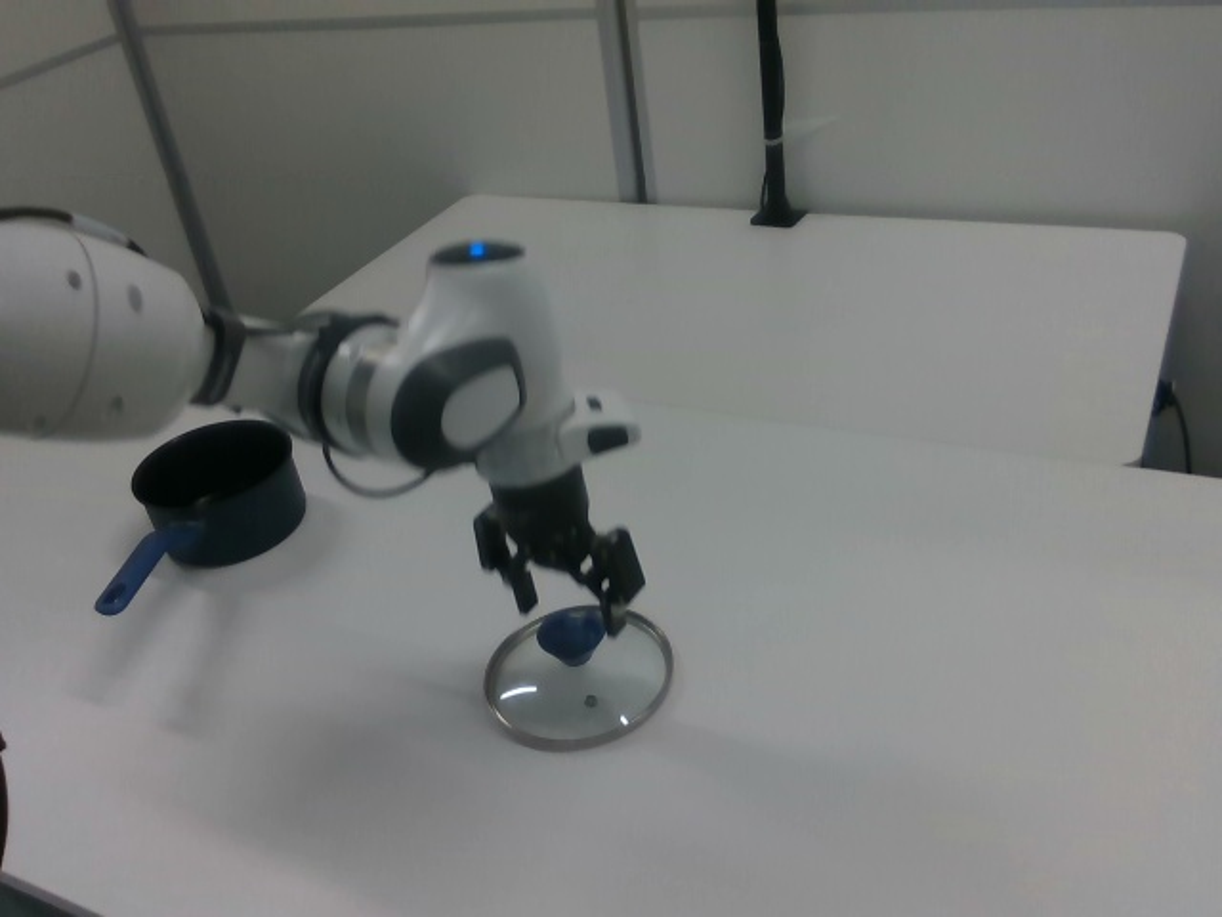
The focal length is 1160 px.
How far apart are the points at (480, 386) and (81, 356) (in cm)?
27.2
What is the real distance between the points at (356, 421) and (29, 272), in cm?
26.0
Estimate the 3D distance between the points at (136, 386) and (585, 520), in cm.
40.9
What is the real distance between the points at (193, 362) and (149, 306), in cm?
4.1
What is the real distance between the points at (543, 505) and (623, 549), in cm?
7.6
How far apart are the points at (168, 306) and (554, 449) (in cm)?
33.3
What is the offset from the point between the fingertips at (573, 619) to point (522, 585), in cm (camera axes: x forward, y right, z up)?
0.5, -4.5, 2.9
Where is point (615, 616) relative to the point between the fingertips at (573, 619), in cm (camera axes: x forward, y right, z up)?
-4.5, 3.6, 0.9
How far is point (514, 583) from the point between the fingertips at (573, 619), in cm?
6.0
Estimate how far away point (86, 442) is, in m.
0.602
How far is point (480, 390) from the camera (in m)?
0.773
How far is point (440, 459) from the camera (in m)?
0.774
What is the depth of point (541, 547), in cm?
94.4
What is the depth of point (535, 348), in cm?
82.3
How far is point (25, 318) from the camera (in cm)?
53.6
